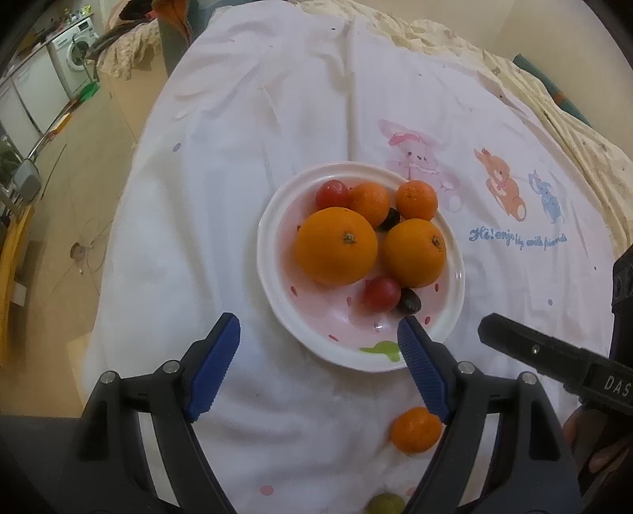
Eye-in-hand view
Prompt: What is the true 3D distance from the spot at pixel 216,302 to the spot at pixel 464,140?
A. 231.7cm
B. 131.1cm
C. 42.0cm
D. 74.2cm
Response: C.

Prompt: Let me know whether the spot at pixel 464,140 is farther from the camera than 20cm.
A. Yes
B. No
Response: A.

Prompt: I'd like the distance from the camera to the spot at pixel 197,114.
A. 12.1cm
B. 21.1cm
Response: B.

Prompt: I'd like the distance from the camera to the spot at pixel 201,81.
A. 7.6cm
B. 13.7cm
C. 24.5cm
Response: C.

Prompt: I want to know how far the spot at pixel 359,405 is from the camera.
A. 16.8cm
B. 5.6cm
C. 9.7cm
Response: A.

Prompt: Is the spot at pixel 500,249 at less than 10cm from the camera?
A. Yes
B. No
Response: B.

